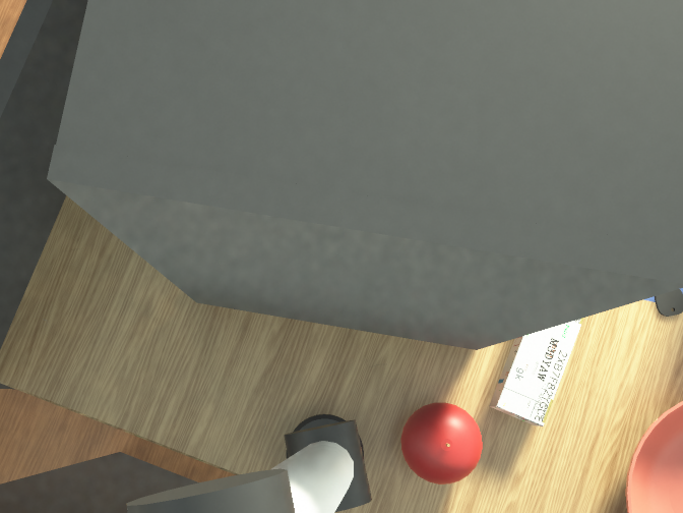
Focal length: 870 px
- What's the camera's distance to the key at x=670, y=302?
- 885 mm.
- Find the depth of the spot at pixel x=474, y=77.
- 394 mm.
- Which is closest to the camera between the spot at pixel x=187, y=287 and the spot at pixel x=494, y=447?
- The spot at pixel x=187, y=287.
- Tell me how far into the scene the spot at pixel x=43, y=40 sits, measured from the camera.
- 709 mm.
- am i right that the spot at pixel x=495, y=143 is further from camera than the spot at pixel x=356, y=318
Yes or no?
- No.
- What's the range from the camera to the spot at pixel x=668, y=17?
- 402 mm.
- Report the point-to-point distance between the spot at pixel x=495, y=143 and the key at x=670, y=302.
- 568 mm.
